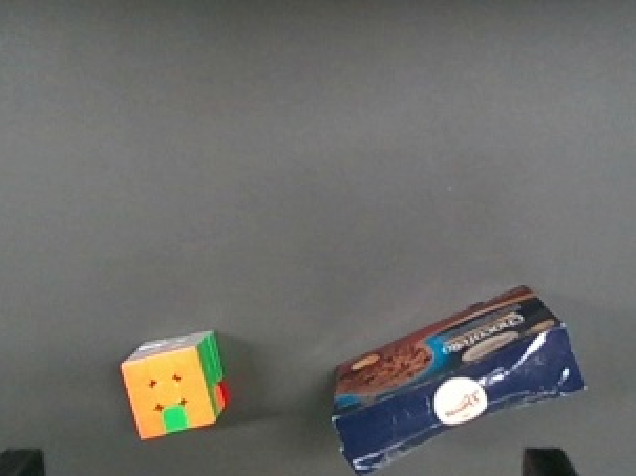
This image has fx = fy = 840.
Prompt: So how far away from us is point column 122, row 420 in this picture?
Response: about 64.7 centimetres

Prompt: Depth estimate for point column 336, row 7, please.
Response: about 60.2 centimetres

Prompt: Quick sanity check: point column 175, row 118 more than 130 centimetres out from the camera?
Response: no

